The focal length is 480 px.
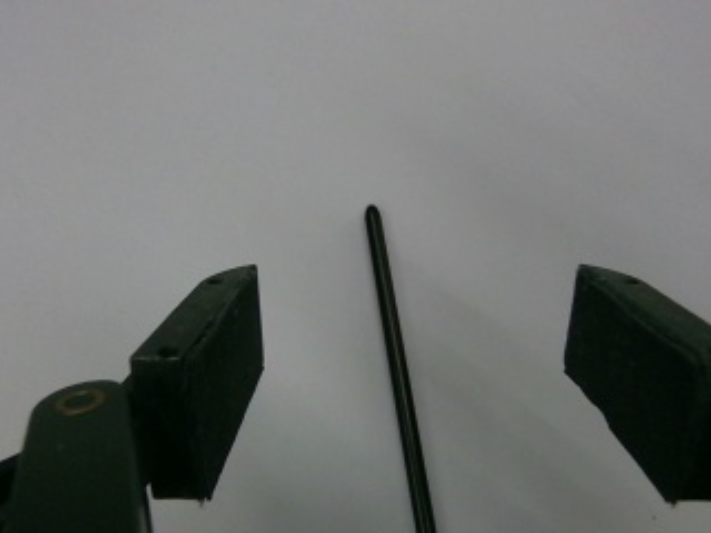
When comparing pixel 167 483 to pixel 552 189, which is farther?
pixel 552 189

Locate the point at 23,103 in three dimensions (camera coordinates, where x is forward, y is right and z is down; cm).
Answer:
(18.8, -12.7, -6.3)

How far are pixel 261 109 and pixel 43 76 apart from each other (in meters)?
0.087

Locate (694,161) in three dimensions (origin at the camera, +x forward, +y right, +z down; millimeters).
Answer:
(181, 131, -41)

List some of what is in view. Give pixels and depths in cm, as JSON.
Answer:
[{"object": "thin black stick", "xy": [398, 367], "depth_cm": 15.3}]

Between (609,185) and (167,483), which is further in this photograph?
(609,185)

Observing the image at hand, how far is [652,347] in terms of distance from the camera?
0.074m

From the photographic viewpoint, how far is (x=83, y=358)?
156mm

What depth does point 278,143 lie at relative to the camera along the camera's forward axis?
7.20 inches

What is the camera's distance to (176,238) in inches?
6.69

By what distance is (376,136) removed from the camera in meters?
0.184

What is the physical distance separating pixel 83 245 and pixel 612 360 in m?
0.165

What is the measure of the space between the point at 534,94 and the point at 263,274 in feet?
0.421

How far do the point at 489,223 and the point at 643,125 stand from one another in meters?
0.078

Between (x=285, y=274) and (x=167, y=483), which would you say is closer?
(x=167, y=483)

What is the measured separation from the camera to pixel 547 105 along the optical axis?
19.0 cm

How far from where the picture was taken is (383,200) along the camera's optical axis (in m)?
0.175

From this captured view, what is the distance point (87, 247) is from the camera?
169 millimetres
